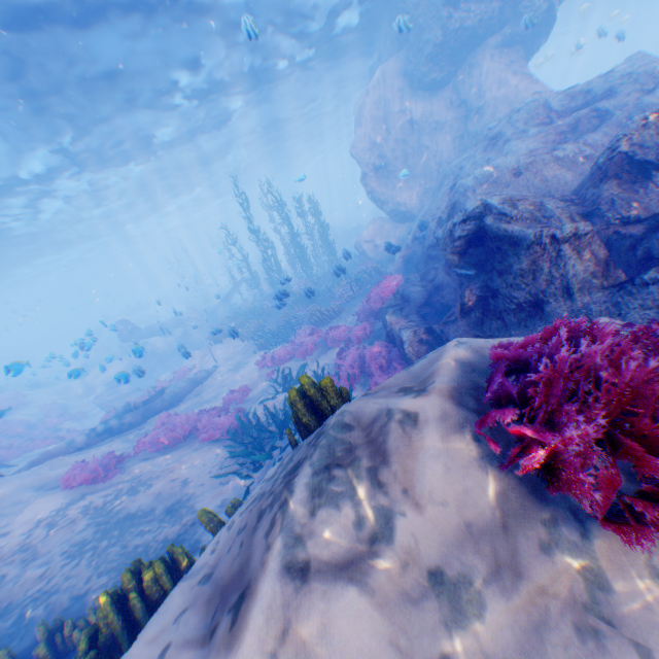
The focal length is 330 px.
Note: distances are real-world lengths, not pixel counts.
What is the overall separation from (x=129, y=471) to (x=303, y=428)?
813 cm

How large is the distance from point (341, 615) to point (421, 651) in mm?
376

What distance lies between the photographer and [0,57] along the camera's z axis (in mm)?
10055

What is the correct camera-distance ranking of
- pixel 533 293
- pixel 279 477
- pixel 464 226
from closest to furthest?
pixel 279 477, pixel 533 293, pixel 464 226

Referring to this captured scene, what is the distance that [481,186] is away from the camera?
8.48 metres

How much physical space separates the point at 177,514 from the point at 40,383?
93.3 feet

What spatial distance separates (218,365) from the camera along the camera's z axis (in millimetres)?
17234

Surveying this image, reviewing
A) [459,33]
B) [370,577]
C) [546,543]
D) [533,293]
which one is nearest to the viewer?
[370,577]

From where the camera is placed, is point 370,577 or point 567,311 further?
point 567,311

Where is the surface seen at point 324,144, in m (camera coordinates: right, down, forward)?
(-0.61, -24.24, 43.22)

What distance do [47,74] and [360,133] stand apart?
45.1 ft

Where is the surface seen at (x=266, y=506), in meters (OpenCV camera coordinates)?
(-0.45, 1.25, 2.32)

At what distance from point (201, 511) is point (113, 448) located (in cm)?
909

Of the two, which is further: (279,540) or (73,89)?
(73,89)

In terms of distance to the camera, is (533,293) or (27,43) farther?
(27,43)

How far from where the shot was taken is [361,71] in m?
23.8

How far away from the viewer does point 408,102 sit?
56.9 feet

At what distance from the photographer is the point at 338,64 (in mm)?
20906

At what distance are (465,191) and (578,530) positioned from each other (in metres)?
8.58

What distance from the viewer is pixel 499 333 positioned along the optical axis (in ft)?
18.7

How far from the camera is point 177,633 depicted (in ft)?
6.88

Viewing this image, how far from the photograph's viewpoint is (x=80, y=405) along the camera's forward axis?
23.9m

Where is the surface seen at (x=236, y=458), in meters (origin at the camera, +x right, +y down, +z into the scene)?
(-2.48, 3.43, 8.76)
